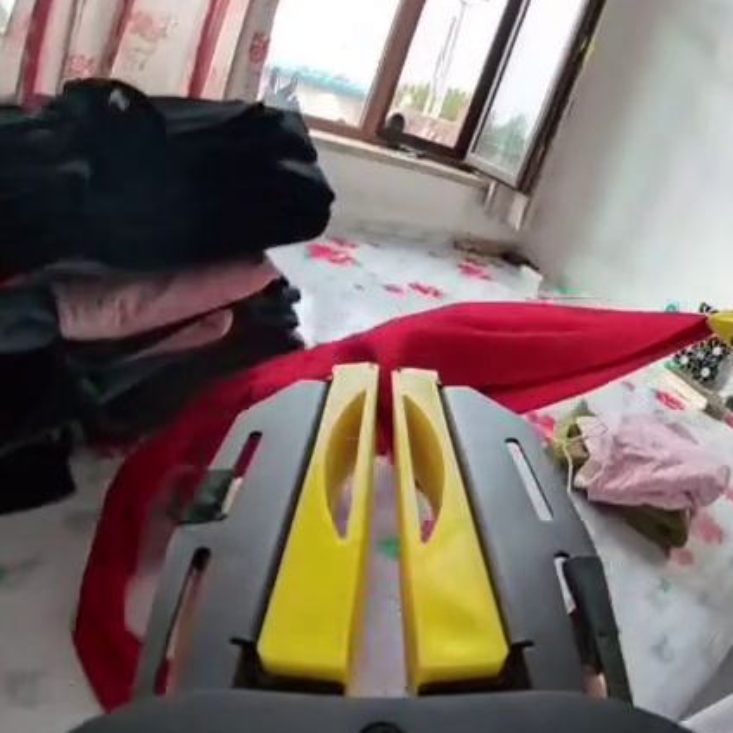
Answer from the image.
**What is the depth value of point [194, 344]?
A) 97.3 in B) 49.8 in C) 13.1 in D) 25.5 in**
D) 25.5 in

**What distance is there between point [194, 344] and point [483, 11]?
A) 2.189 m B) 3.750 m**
A) 2.189 m

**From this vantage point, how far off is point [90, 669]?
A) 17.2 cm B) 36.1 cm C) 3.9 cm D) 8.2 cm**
B) 36.1 cm

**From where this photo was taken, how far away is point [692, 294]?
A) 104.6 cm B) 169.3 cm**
B) 169.3 cm

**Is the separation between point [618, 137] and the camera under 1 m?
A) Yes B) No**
B) No

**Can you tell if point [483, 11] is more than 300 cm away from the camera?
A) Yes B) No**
B) No

